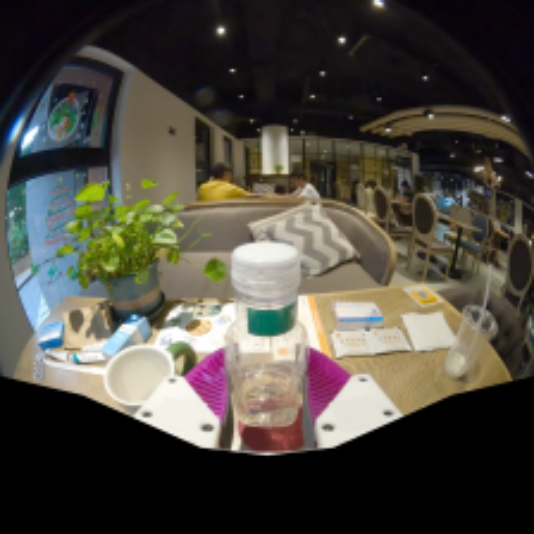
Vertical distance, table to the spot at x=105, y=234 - 194 mm.
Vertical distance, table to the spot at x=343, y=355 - 0 mm.
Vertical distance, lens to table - 255 mm.
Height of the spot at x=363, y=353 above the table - 0 mm.
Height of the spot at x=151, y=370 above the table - 67 mm.
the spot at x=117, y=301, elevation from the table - 64 mm.
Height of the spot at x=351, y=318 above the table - 20 mm.
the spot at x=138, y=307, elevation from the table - 43 mm.
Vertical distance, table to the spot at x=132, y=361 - 83 mm.
